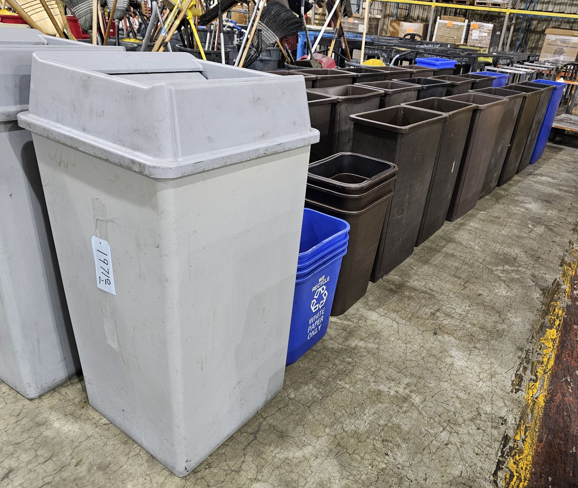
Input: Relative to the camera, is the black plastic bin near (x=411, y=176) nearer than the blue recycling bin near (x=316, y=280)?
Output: No.
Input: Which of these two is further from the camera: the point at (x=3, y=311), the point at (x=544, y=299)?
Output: point at (x=544, y=299)
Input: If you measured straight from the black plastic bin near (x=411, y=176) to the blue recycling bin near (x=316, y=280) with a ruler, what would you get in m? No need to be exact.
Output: 0.8
